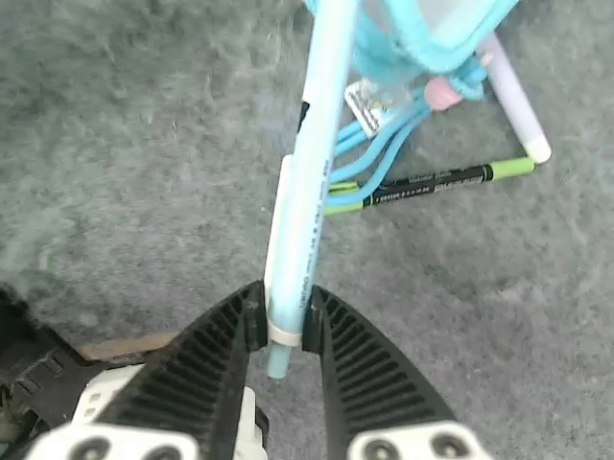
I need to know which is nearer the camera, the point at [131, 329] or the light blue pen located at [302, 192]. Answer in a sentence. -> Comparing the point at [131, 329] and the light blue pen located at [302, 192], the smaller distance from the camera belongs to the light blue pen located at [302, 192].
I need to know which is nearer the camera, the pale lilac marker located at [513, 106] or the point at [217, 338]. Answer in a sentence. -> Comparing the pale lilac marker located at [513, 106] and the point at [217, 338], the smaller distance from the camera belongs to the point at [217, 338].
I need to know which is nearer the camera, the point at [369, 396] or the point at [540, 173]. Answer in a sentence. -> Comparing the point at [369, 396] and the point at [540, 173], the smaller distance from the camera belongs to the point at [369, 396].
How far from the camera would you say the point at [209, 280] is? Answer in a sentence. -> The estimated depth of the point at [209, 280] from the camera is 9.3in.
